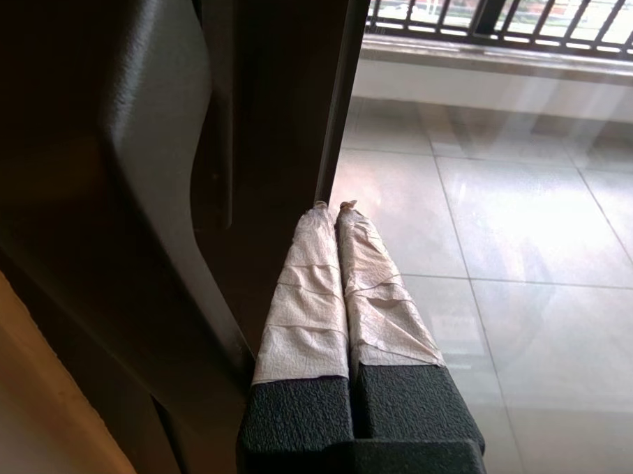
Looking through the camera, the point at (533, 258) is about 1.517 metres away.
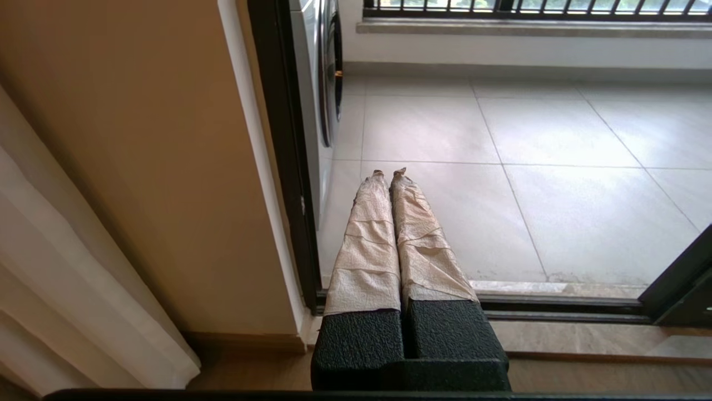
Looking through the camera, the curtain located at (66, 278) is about 0.547 metres away.
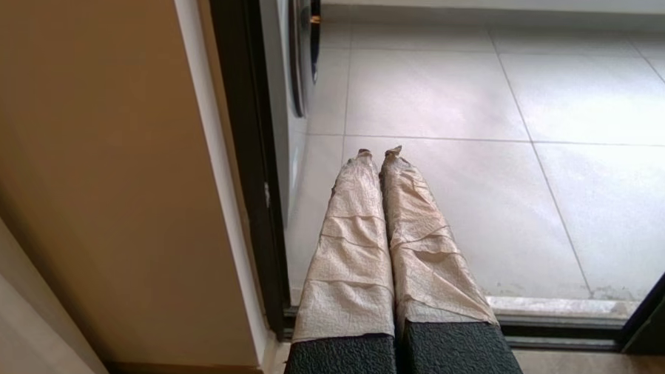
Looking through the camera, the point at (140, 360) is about 0.926 metres away.
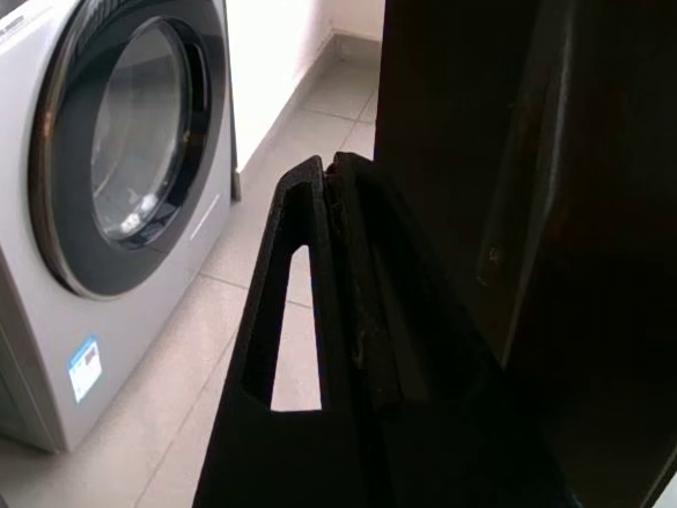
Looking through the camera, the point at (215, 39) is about 1.127 metres away.
